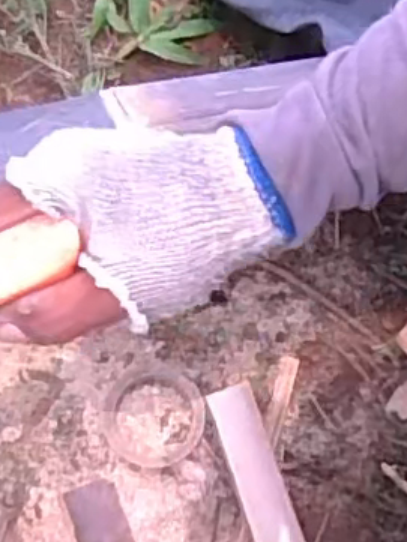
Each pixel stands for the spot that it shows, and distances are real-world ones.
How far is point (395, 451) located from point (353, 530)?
6.0cm

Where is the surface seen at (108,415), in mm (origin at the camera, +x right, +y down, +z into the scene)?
(-65, 98, 622)

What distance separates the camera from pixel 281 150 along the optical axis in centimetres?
35.0

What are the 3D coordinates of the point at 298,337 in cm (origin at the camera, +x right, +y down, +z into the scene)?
(6.8, 4.7, 63.3)

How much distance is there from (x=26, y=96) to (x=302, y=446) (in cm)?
34.7

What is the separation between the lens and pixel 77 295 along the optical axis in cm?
35.4

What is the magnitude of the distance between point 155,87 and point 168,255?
24.1 cm

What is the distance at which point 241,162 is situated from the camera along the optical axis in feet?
1.170

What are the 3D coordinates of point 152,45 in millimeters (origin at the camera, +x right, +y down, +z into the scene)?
(-41, -182, 697)

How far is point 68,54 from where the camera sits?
70.9cm

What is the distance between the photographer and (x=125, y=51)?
27.56 inches

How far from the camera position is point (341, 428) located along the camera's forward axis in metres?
0.617

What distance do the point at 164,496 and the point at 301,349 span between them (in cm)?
13.7

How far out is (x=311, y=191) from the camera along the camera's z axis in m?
0.356

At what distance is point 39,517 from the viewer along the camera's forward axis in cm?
60.2

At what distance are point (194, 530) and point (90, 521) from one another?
0.074m

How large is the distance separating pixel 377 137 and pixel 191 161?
77 millimetres

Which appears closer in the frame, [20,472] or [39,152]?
[39,152]

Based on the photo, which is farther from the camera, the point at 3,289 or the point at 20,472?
the point at 20,472

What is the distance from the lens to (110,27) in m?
0.700
